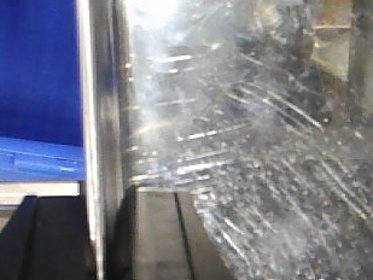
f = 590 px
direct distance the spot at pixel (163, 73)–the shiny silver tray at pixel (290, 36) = 4.2 cm
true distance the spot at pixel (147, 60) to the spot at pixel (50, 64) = 62.9 cm
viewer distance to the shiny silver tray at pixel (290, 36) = 18.7 cm
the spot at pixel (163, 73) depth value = 17.4 cm
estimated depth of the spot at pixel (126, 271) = 9.9 cm
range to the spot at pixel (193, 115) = 17.3 cm
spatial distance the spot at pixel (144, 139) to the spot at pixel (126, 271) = 7.1 cm
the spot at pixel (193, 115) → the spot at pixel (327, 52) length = 5.1 cm
